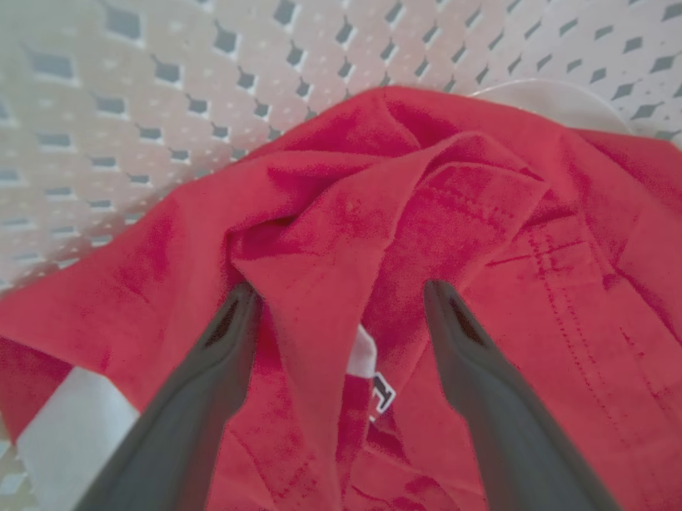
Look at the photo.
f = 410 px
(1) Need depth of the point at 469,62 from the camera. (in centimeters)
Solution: roughly 12.0 centimeters
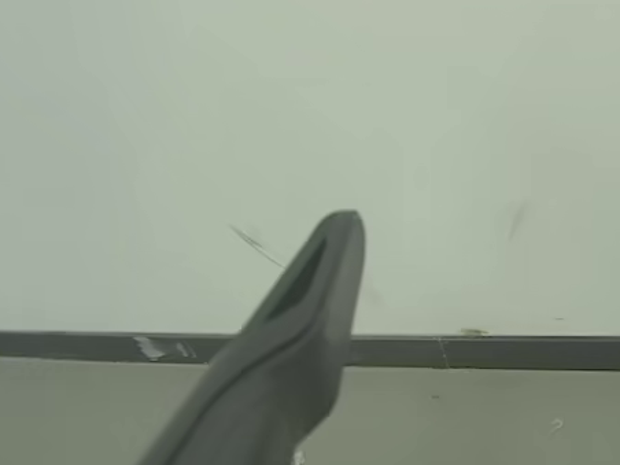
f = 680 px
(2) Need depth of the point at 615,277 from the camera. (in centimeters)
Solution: roughly 53.1 centimeters
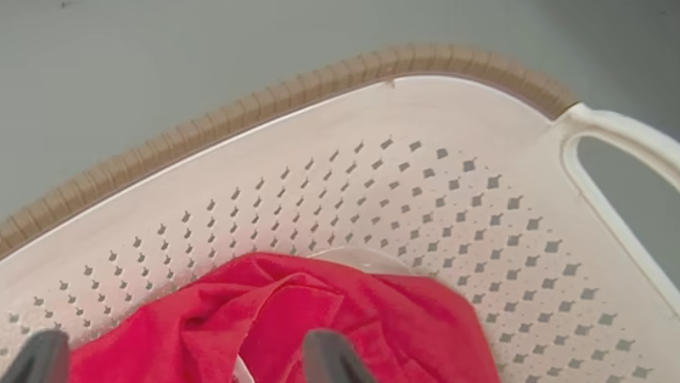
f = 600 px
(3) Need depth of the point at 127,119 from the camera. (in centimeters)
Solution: roughly 39.5 centimeters
